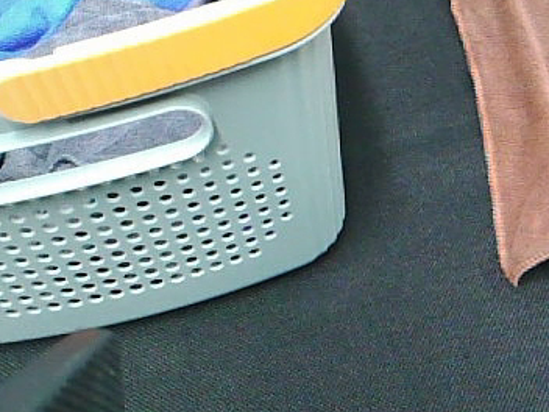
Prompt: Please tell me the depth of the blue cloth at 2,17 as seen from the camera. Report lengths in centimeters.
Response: 49.8 cm

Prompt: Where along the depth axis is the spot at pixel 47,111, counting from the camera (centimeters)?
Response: 29.1 cm

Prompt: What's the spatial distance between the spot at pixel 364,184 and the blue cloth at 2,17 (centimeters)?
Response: 24.7 cm

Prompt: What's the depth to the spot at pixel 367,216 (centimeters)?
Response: 45.4 cm

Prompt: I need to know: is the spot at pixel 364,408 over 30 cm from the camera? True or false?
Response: True

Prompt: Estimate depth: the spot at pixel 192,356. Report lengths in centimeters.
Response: 41.6 cm

